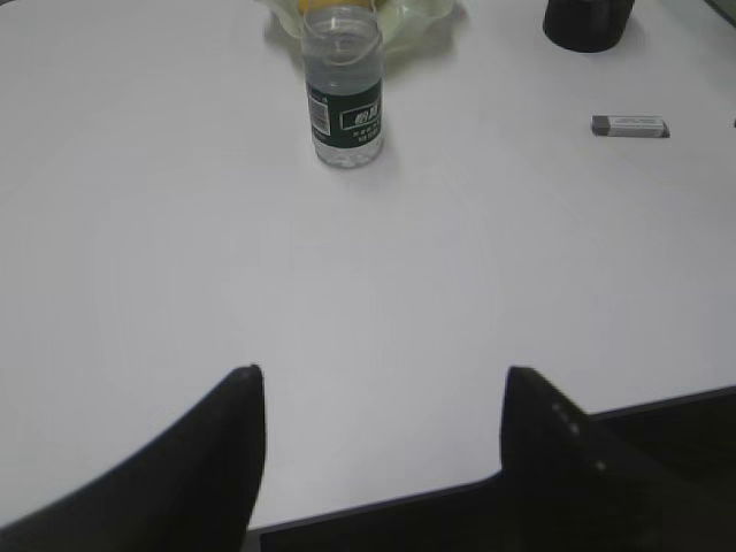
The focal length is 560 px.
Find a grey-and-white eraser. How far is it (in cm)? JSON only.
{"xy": [606, 125], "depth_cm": 48.5}
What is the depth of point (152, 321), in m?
0.394
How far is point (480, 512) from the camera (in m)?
0.321
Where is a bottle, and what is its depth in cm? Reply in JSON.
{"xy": [343, 40], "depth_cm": 38.8}
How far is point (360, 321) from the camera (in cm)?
39.0
